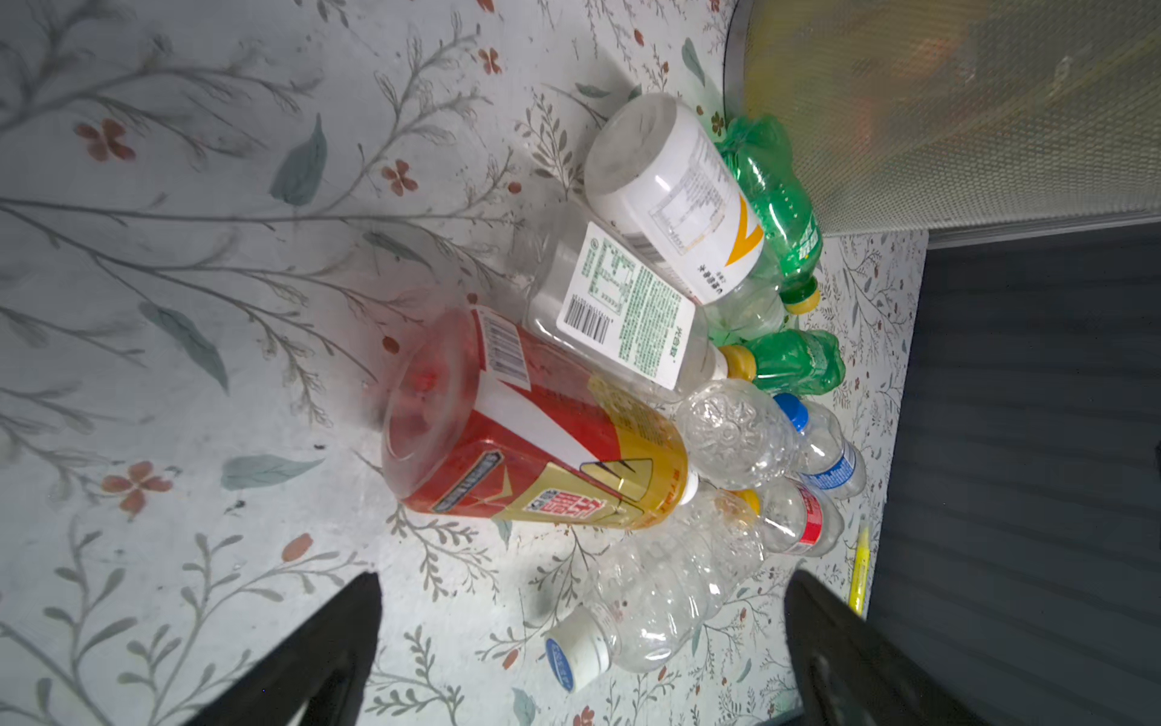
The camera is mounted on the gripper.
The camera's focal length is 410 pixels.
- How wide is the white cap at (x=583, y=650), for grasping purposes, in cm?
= 3.0
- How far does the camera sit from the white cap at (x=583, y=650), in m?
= 0.205
